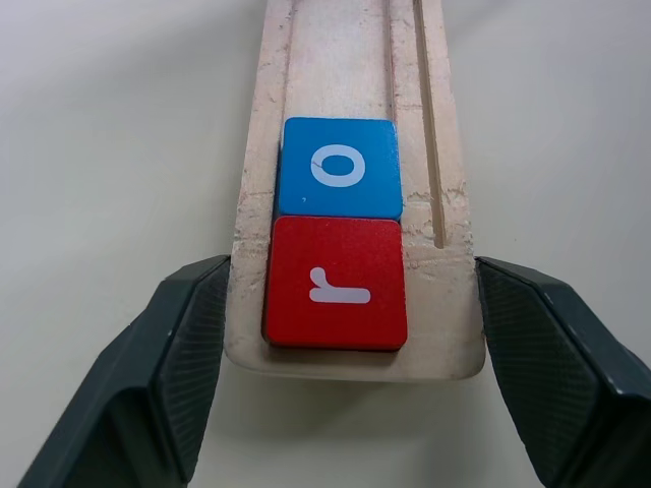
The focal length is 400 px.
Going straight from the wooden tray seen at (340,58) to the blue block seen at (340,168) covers 2.1 in.
